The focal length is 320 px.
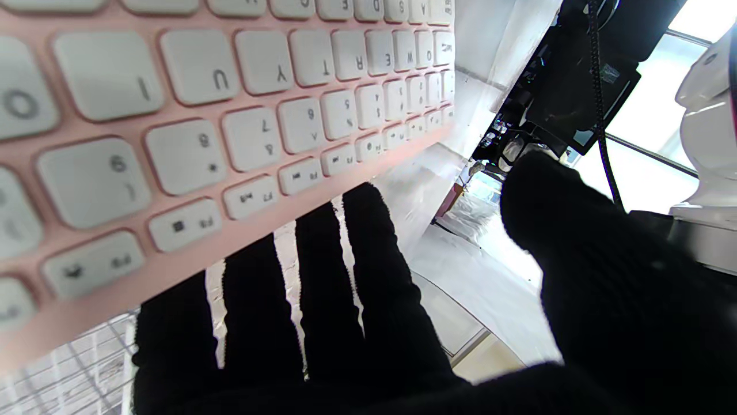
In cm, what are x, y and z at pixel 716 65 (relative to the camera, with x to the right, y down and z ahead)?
(19.0, -7.6, 16.1)

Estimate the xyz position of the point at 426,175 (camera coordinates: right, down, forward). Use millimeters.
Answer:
(93, -46, 414)

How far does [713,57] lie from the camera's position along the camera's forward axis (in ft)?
0.540

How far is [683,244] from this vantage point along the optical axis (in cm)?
18.4

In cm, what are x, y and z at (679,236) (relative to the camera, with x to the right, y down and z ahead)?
(19.4, 1.6, 18.6)

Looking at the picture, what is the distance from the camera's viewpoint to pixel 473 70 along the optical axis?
1.095ft

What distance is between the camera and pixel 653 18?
53.04 inches

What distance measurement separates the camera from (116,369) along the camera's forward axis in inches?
6.24

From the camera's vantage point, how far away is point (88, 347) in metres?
0.139

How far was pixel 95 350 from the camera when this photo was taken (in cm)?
14.2

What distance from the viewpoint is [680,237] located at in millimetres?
185

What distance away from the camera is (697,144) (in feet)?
0.609
